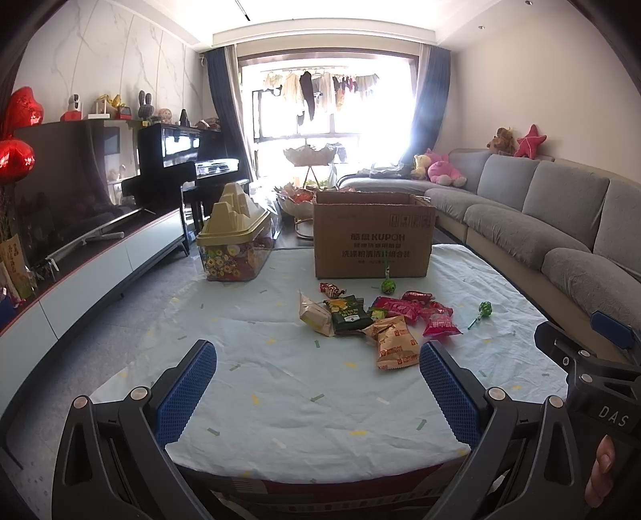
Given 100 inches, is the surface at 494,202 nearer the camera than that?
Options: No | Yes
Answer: Yes
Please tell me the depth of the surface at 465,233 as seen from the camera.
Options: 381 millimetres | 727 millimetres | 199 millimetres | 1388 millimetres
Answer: 1388 millimetres
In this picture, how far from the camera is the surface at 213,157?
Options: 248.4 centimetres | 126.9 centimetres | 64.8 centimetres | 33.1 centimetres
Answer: 248.4 centimetres
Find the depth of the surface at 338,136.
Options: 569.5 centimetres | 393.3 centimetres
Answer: 393.3 centimetres
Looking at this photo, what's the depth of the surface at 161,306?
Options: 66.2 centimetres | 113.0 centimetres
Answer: 113.0 centimetres
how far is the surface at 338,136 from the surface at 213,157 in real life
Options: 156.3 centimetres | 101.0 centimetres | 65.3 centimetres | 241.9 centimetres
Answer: 241.9 centimetres
